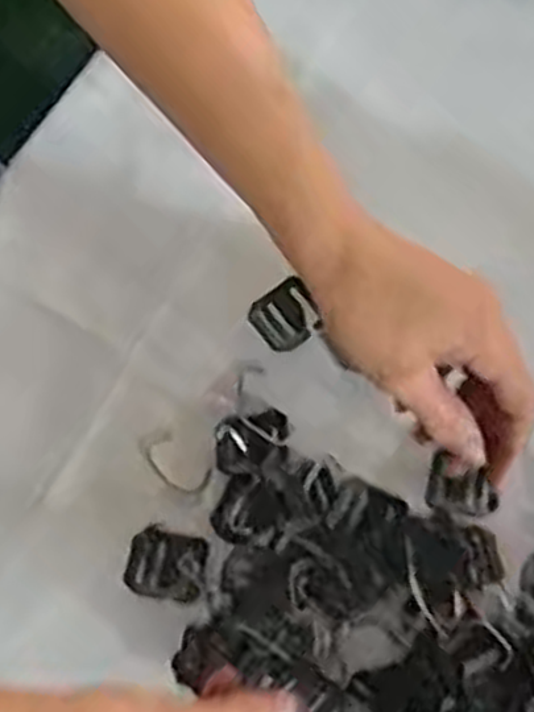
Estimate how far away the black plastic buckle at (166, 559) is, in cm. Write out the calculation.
Endpoints: (126, 562), (204, 582)
Real size ≈ 3.7 cm
Apparent size = sqrt((204 - 126)^2 + (582 - 562)^2) = 81 px
Focal length ≈ 1000 px
Depth = focal length * real size / apparent size = 1000 * 3.7 / 81 = 45.7 cm
